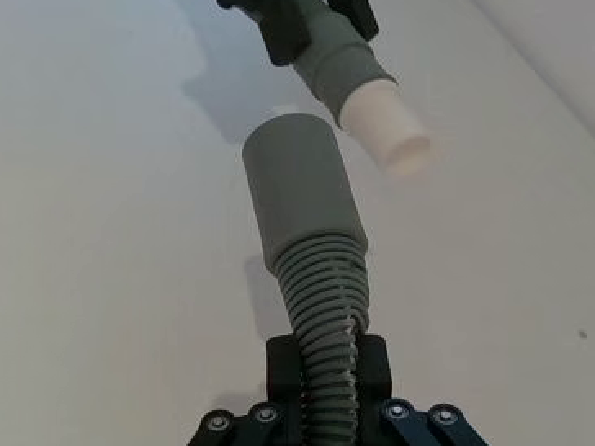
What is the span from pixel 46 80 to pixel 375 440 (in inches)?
12.16

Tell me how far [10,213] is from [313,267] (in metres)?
0.199

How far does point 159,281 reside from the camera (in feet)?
0.969

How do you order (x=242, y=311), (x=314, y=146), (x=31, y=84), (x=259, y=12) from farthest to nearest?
(x=31, y=84)
(x=242, y=311)
(x=259, y=12)
(x=314, y=146)

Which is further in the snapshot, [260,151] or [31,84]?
[31,84]

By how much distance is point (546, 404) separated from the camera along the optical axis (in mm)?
290

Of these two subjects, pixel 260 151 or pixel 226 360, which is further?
pixel 226 360

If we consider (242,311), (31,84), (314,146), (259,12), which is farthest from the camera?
(31,84)

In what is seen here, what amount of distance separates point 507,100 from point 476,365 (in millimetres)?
249

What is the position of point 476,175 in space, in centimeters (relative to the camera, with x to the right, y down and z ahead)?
(11.0, -2.9, 39.8)

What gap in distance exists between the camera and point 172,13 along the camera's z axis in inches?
17.50

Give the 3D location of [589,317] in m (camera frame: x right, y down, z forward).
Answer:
(0.154, 0.050, 0.333)

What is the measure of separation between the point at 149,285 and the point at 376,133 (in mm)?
136

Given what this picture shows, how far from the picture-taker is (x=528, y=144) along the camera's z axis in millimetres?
441

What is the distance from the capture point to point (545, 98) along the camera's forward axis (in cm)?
49.5

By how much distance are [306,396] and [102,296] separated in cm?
15.8

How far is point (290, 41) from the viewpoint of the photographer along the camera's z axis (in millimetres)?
231

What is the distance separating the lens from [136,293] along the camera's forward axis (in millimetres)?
289

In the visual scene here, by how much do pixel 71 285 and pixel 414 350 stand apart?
158 mm

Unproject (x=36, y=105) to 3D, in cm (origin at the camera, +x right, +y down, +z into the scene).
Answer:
(-14.3, -6.4, 35.8)

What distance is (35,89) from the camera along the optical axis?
0.367 metres

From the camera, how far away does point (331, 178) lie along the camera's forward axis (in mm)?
174

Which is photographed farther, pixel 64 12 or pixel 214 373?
pixel 64 12
